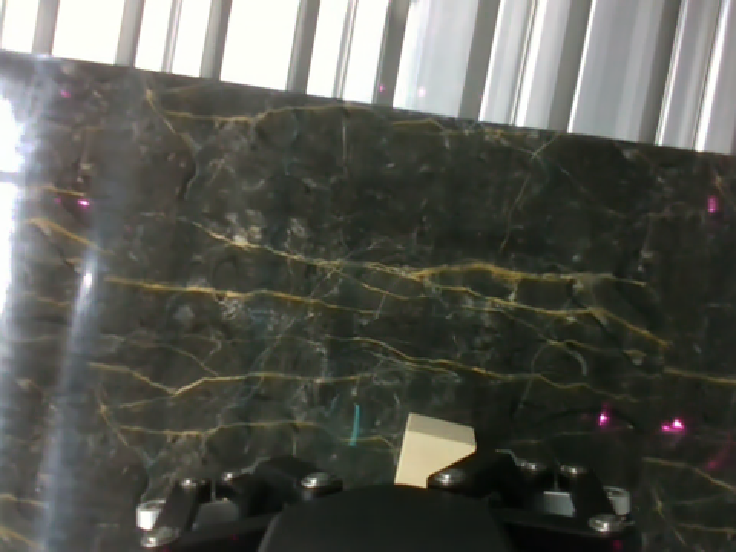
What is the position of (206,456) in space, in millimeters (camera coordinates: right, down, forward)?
(-75, 84, 327)

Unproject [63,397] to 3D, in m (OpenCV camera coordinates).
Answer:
(-0.142, 0.057, 0.332)

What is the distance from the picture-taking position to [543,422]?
1.025 feet

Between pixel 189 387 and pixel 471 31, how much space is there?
8.18 inches

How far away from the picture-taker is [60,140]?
0.328 meters

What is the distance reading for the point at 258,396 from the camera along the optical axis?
1.063 feet

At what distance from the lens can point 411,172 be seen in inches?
12.35

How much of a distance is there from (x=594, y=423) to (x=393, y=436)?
0.091m

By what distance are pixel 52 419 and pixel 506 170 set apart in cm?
24.0

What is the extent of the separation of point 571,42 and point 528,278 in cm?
10.7

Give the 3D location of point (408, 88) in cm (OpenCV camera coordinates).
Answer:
(1.9, -8.5, 31.4)

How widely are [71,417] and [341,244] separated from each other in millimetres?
150

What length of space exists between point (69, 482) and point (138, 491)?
0.033 metres

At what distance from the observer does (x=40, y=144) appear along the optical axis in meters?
0.329

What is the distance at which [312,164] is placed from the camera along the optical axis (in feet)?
1.042

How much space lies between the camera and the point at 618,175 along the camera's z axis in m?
0.305

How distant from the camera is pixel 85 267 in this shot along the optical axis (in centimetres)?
32.9

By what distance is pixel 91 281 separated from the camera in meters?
0.329
